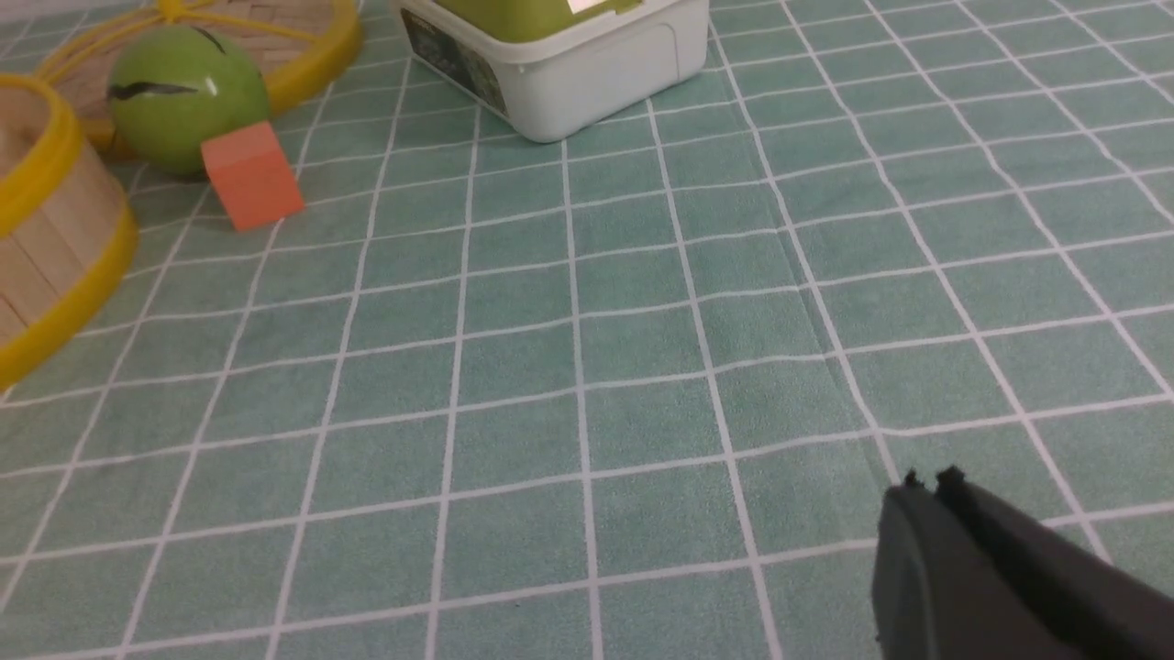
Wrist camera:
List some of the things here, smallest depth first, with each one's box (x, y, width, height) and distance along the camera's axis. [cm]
1. yellow round basket: [0, 75, 138, 315], 37.3 cm
2. orange block: [202, 122, 103, 109], 40.4 cm
3. green ball: [106, 24, 164, 152], 41.5 cm
4. yellow round basket: [36, 0, 326, 158], 53.2 cm

